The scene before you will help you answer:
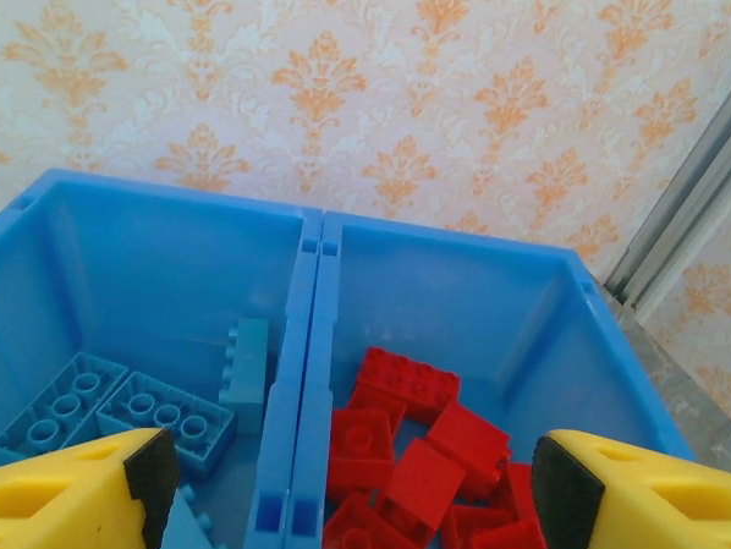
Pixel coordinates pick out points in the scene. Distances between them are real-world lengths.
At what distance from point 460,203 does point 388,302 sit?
13.9cm

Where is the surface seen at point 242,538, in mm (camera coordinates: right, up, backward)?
(-59, -127, -228)

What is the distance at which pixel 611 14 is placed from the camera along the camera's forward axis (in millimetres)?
326

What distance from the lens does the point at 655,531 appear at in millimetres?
60

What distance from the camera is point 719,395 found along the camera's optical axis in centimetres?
43.6

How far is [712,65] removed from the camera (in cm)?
37.4

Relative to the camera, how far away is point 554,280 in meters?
0.29

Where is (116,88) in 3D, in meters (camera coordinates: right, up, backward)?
(-0.145, 0.109, -0.274)

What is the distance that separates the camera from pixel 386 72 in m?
0.31

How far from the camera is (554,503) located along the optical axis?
86mm

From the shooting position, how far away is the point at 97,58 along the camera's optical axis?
0.26 metres

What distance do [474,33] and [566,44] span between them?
0.07m

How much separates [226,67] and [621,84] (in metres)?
0.29

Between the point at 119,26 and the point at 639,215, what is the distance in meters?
0.45

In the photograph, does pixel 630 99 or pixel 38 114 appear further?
pixel 630 99

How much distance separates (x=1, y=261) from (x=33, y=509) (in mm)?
186

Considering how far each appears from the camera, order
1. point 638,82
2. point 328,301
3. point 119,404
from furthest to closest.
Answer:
point 638,82 → point 119,404 → point 328,301

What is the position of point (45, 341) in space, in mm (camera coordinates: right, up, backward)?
(-173, -36, -252)

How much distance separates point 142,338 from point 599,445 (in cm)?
29.1

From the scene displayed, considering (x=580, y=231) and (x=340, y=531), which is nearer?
(x=340, y=531)

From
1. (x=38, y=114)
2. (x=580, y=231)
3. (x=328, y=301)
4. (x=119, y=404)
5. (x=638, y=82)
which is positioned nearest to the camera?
(x=328, y=301)

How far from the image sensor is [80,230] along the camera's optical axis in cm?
26.2

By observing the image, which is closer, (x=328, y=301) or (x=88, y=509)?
(x=88, y=509)
